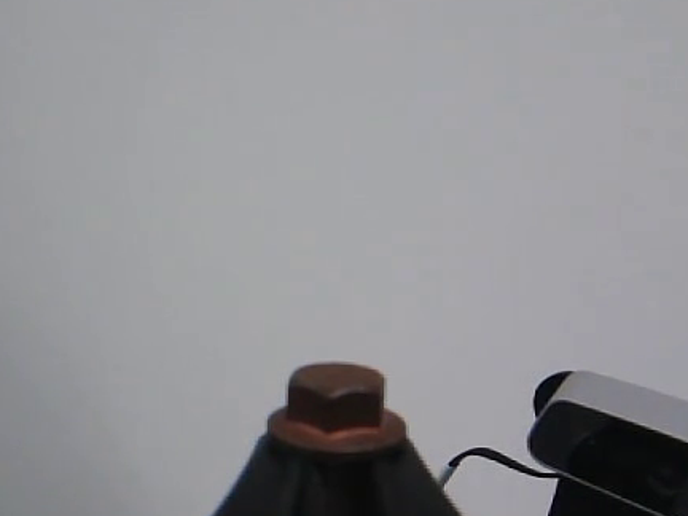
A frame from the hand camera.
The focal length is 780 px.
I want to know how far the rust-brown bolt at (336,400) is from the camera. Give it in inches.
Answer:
4 in
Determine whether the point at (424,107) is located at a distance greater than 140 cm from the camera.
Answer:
No
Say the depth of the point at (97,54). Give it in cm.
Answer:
71 cm
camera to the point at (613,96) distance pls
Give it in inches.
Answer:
24 in
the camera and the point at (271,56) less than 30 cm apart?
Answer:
No
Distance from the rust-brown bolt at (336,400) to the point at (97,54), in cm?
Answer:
67 cm
